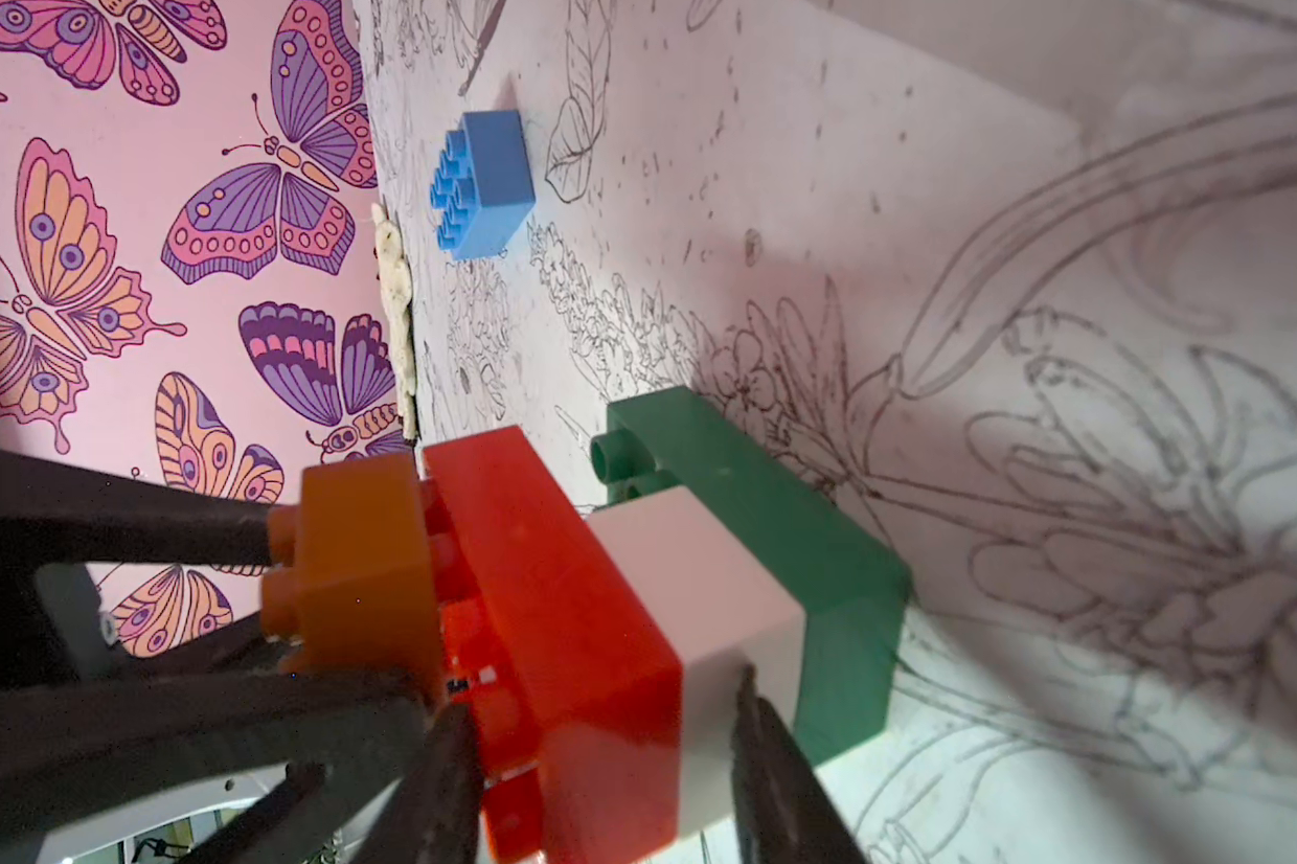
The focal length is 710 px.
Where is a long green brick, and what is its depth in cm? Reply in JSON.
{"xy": [668, 444], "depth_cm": 13.5}
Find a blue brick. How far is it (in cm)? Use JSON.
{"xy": [480, 186], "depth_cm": 23.2}
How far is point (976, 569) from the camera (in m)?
0.09
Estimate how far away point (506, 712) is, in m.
0.09
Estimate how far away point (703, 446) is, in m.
0.13
